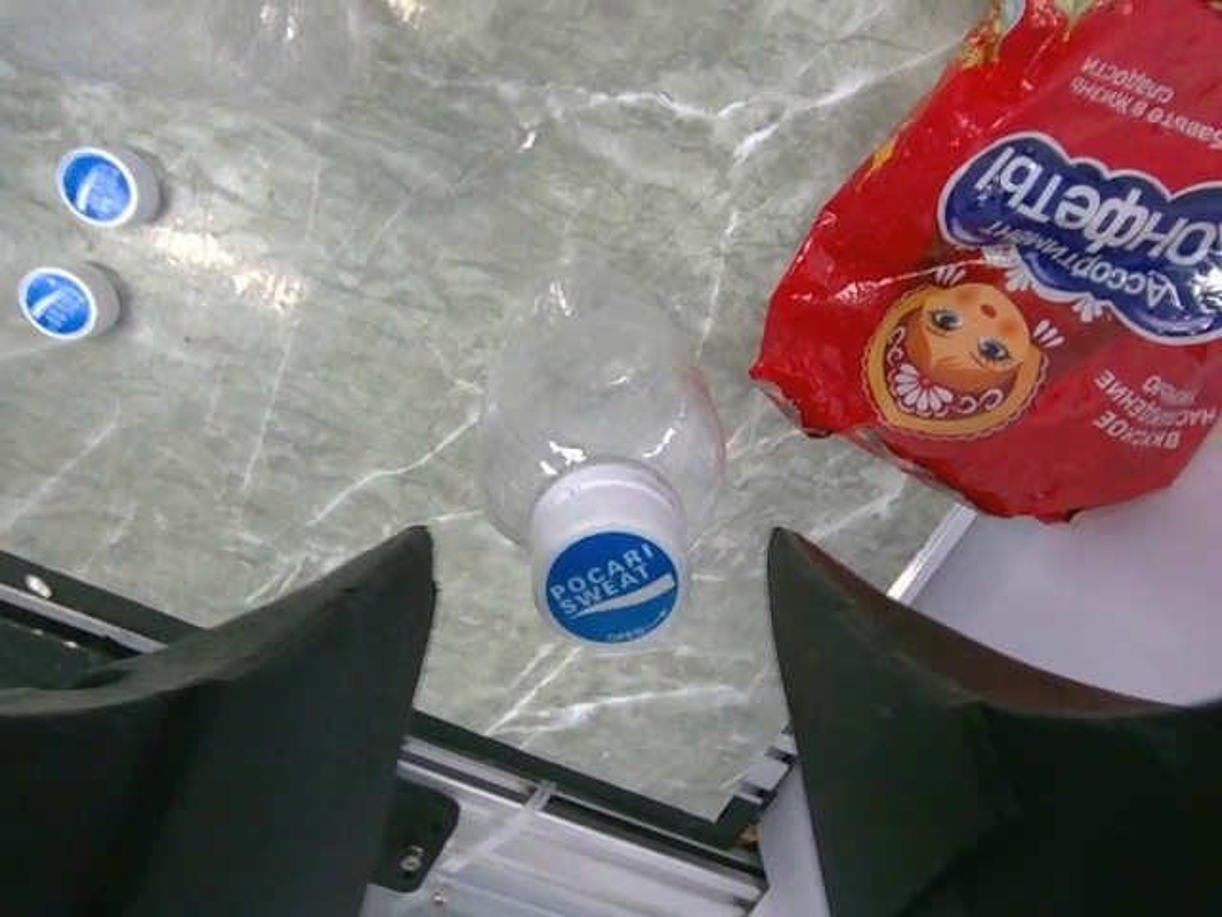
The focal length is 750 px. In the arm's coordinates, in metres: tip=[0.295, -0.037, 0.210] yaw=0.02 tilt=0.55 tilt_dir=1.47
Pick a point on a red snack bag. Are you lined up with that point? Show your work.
Red snack bag: at (995, 314)
Spot straight below the gripper: (586, 353)
Gap right in the image: about 0.161 m
Gap up in the image: about 0.022 m
Image right, in the arm's axes = (cos(yaw), sin(yaw)) = (cos(0.02), sin(0.02)) = (1.000, 0.020)
Image up, in the arm's axes = (-sin(yaw), cos(yaw)) = (-0.020, 1.000)
Move = gap right * image right + gap up * image up = 0.161 * (1.000, 0.020) + 0.022 * (-0.020, 1.000) = (0.161, 0.025) m
Goal = tip + move = (0.295, -0.037) + (0.161, 0.025) = (0.456, -0.012) m
Distance to move = sqrt(0.161^2 + 0.025^2) = 0.163 m
Lined up (within 0.02 m)? 0.163 >= 0.02, so no
